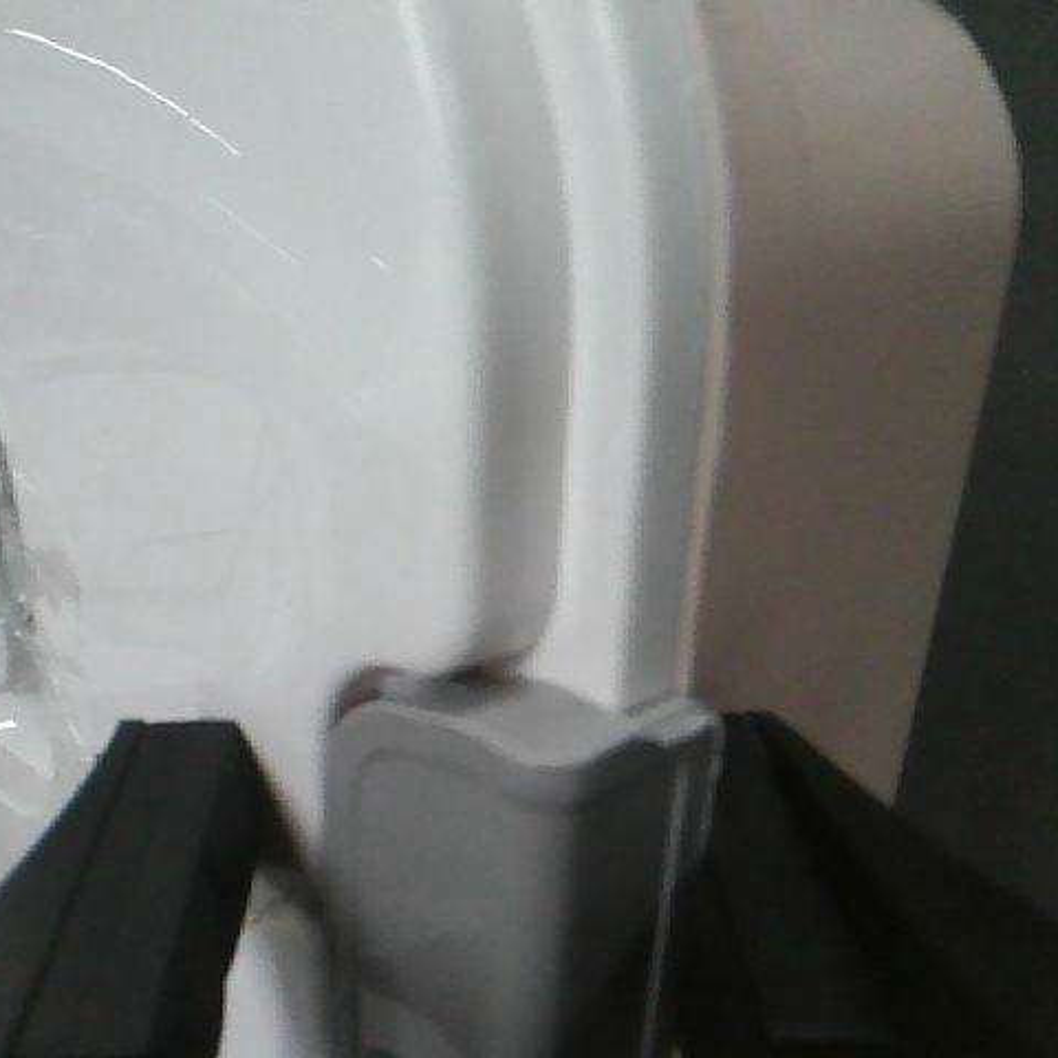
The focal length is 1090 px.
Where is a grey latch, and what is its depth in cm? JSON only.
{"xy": [516, 825], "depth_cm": 8.0}
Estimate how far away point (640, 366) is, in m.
0.08
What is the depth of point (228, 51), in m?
0.09
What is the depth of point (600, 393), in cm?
8.0
